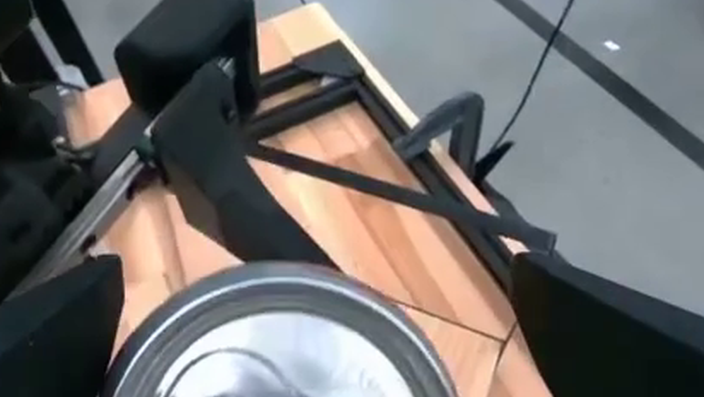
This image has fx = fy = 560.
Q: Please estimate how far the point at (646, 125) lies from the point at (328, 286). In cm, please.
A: 178.0 centimetres.
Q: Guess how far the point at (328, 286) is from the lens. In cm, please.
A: 9.0 centimetres.
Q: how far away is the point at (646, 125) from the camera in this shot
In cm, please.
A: 165.9 centimetres.
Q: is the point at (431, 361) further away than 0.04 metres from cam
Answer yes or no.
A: Yes.
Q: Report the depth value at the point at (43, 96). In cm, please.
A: 58.8 centimetres.
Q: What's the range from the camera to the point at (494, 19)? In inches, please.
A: 76.8 inches.
